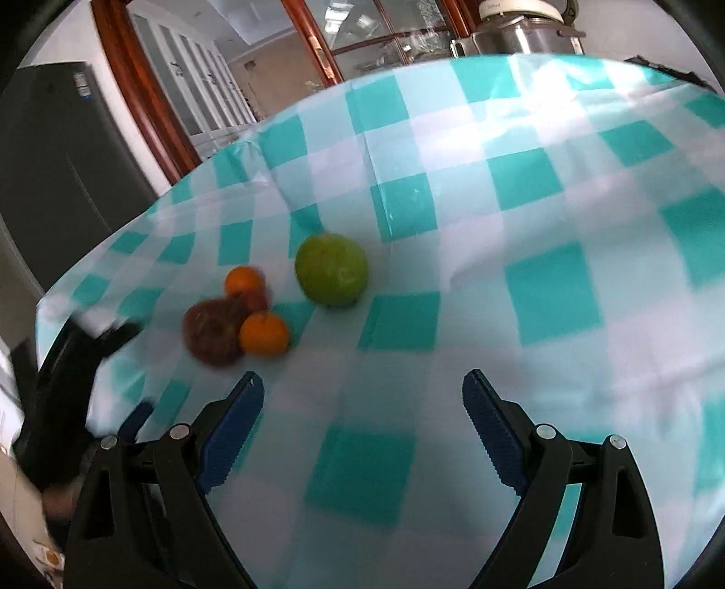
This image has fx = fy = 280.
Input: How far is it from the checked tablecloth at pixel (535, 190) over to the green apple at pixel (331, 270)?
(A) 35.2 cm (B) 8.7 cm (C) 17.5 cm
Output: C
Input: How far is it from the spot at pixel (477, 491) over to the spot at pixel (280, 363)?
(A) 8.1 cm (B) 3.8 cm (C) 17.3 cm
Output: C
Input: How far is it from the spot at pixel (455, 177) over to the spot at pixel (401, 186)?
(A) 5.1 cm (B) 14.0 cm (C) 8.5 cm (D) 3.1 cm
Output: A
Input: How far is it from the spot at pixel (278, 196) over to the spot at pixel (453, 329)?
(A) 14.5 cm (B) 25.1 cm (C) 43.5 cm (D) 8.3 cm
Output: B
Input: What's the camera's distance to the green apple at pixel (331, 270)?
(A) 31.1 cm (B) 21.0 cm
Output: B
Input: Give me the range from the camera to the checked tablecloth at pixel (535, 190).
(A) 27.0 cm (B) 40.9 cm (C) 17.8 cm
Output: C
